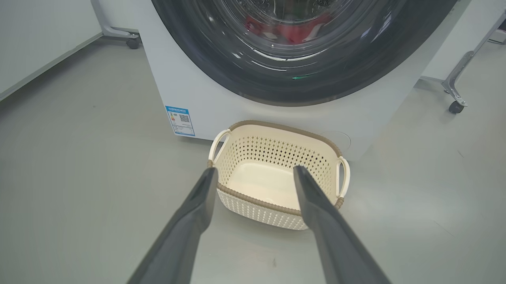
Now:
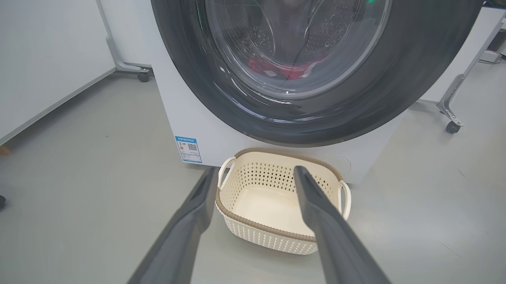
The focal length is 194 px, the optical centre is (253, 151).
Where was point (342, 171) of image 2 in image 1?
[342, 147]
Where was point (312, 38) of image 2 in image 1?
out of view
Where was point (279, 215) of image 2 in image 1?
[274, 190]
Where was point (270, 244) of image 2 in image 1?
[265, 219]
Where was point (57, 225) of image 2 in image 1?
[44, 197]
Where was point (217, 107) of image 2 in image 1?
[210, 73]
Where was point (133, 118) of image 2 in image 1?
[122, 88]
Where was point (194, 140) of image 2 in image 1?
[186, 111]
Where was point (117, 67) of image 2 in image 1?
[103, 32]
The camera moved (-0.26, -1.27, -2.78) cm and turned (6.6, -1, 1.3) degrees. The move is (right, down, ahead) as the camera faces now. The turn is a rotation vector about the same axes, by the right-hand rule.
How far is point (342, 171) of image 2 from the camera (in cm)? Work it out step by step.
In image 1: (342, 147)
Lens distortion: small
With the camera's turn undone = (342, 147) rotated by (-6.6, 1, -1.3) degrees = (347, 167)
Shift in x = 347 - 342 = 5 px, too small to triangulate
Depth ≈ 56.9 cm
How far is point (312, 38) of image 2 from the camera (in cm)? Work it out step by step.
In image 1: out of view, so can't triangulate
Depth ≈ 39.7 cm
